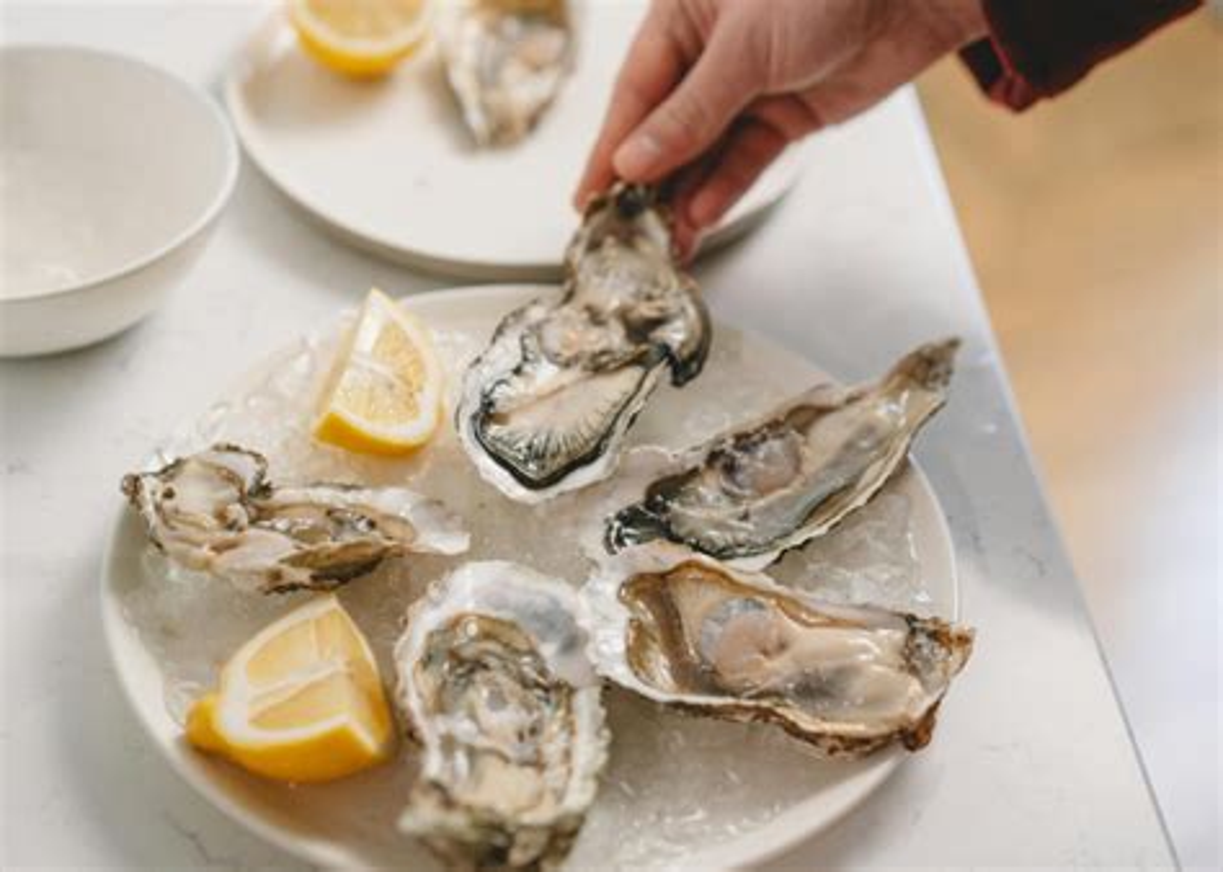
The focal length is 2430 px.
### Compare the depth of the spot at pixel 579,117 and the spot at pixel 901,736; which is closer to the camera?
The spot at pixel 901,736.

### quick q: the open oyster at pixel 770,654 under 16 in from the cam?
No.

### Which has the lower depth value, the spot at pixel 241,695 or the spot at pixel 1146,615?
The spot at pixel 241,695.

